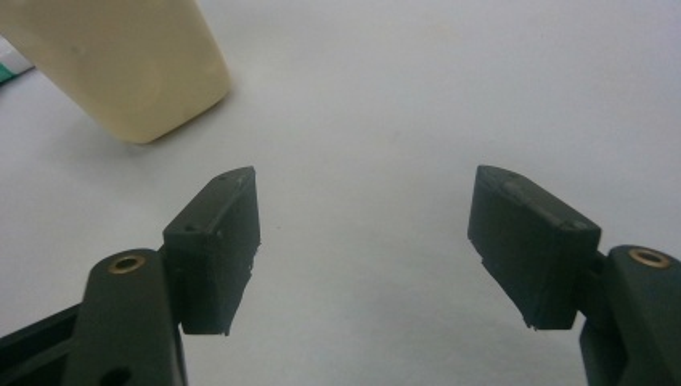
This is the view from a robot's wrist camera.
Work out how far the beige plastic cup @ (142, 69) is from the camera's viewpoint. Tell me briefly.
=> It's about 0.182 m away.
